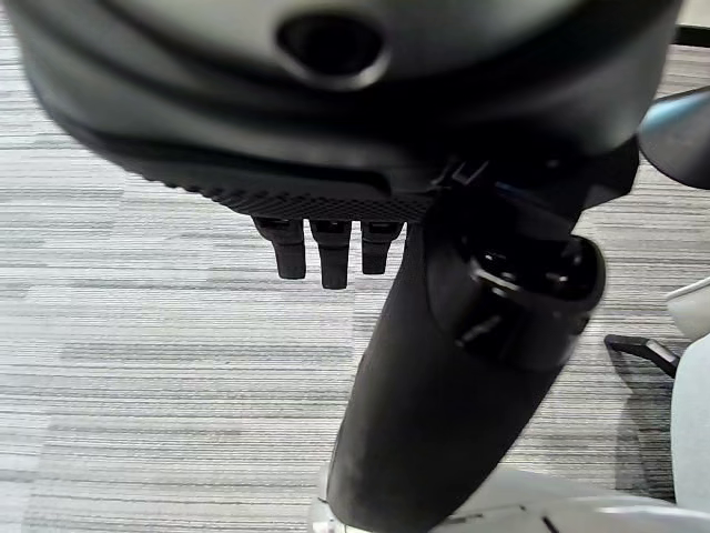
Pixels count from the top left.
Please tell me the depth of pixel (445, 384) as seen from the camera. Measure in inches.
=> 2.9
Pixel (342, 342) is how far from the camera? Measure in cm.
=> 58.0
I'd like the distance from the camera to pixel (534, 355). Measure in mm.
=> 67
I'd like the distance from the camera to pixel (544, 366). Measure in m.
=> 0.069
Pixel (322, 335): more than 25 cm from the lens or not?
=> yes
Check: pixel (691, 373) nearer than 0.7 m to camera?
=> yes
